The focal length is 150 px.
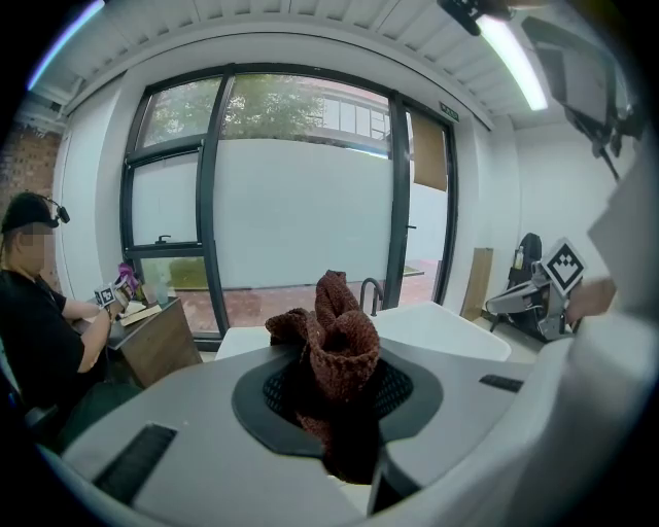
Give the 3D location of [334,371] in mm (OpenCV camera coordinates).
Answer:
(1, 52, 65)

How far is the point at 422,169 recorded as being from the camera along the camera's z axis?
1394 mm

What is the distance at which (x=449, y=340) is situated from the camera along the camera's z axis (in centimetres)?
72.7

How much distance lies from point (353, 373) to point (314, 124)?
155.4cm

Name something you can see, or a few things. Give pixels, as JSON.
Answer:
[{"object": "cloth", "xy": [335, 346]}]

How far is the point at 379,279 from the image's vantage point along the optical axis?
5.025 ft

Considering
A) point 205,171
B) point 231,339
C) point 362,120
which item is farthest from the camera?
point 362,120

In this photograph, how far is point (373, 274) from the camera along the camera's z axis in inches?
58.85

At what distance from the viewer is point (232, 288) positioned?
1144 millimetres

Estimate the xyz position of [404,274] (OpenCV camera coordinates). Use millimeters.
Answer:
(807, 135, 1643)

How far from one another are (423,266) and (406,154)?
124.6 cm

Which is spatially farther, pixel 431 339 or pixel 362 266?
pixel 362 266

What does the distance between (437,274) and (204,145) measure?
276.4cm

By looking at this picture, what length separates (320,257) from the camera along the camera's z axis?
1302 mm

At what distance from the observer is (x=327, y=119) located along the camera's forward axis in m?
1.053

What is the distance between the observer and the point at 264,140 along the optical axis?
0.968 meters

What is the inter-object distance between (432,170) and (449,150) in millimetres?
520

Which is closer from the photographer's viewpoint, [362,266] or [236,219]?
[236,219]
